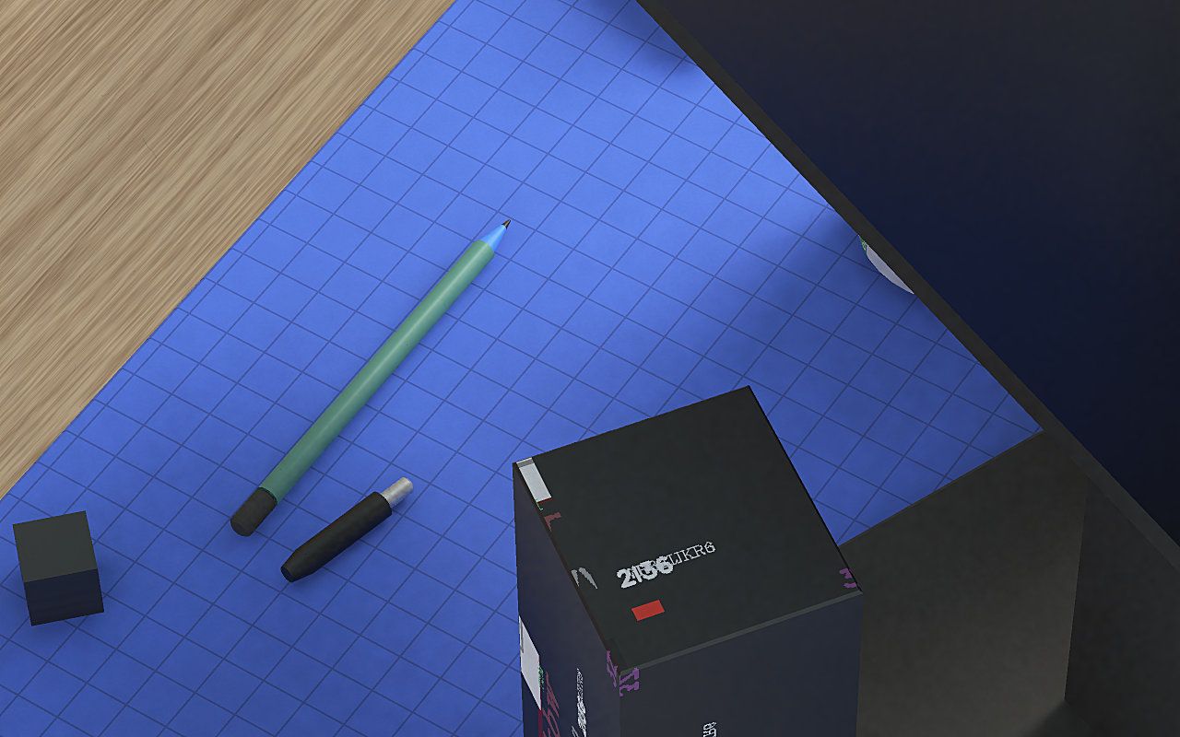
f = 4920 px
### Is the block at (58, 567) at less than 0.7 meters from the camera? Reply YES or NO.
NO

### What's the as-the-crow-flies distance from the pen at (366, 383) to the plug at (345, 531)? Use a full sentence.
The segment joining the pen at (366, 383) and the plug at (345, 531) has a length of 0.06 meters.

### Which is farther from the spot the photo was taken from, the spot at pixel (765, 579) or the spot at pixel (1044, 624)? Use a full sentence.
Of the spot at pixel (765, 579) and the spot at pixel (1044, 624), the one sitting further away is the spot at pixel (1044, 624).

### How far is the plug at (345, 531) from me, looking through this camera? Use a full sentence.
The camera is separated from the plug at (345, 531) by 1.46 meters.

### Based on this photo, what's the distance between the spot at pixel (314, 598) and the block at (58, 567)? Use a full sentence.
Taking depth into account, the spot at pixel (314, 598) and the block at (58, 567) are 0.08 meters apart.

### Which sits further from the lens, the spot at pixel (955, 252) or the spot at pixel (472, 337)? Use a full sentence.
When the spot at pixel (472, 337) and the spot at pixel (955, 252) are compared by camera distance, the farther is the spot at pixel (472, 337).

### how far apart the spot at pixel (765, 579) and the spot at pixel (1044, 624)
Use a full sentence.
The Euclidean distance from the spot at pixel (765, 579) to the spot at pixel (1044, 624) measures 0.23 meters.

